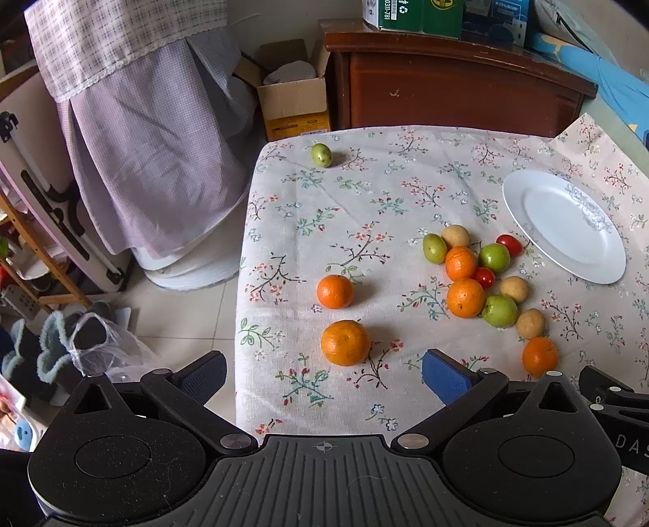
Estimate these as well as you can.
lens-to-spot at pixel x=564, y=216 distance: 30.3 centimetres
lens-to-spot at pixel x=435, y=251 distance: 26.2 centimetres
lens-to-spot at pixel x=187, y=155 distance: 45.4 centimetres
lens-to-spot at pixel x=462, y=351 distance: 21.9 centimetres
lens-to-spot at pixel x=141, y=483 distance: 4.2 centimetres
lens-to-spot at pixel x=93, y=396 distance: 7.0 centimetres
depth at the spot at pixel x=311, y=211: 32.5 centimetres
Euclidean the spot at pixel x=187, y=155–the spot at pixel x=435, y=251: 43.4 centimetres
